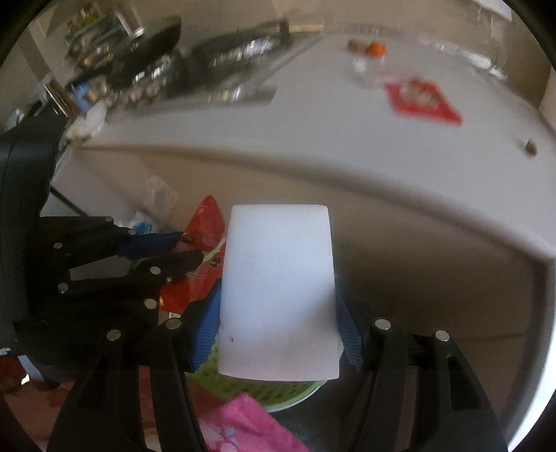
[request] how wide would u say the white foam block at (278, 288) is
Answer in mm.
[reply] 57mm
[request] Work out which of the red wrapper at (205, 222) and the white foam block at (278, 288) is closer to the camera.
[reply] The white foam block
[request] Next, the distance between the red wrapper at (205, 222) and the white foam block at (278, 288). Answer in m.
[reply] 0.094m
